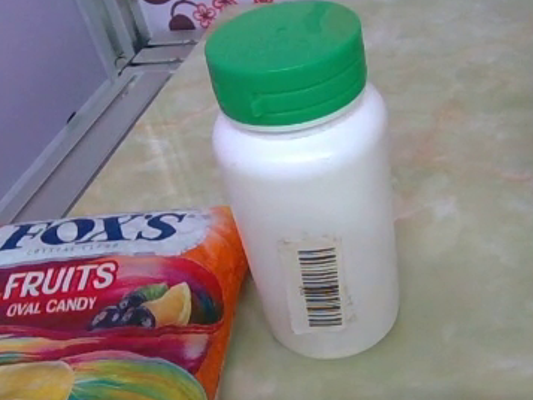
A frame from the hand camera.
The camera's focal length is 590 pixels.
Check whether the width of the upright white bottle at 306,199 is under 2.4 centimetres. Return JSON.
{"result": false}

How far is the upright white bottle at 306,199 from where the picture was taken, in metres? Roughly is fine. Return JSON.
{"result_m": 0.15}

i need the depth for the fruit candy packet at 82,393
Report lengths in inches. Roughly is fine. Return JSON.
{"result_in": 7}

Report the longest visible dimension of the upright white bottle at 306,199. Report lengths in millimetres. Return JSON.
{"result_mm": 110}

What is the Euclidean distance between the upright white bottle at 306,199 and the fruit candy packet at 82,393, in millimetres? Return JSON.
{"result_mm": 87}

